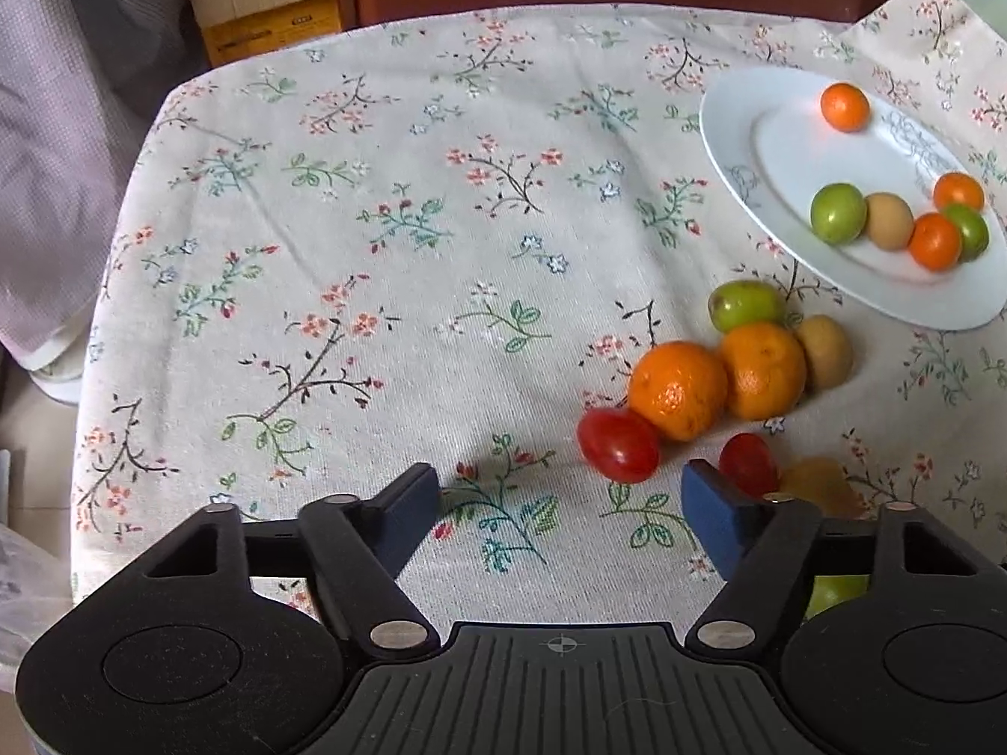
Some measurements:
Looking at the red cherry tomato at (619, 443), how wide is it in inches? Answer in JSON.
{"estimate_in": 1.0}
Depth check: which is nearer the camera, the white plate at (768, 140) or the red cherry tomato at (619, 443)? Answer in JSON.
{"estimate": "red cherry tomato"}
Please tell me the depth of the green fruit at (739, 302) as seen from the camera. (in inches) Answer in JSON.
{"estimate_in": 7.9}
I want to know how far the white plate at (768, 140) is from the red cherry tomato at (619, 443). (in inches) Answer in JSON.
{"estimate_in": 8.2}
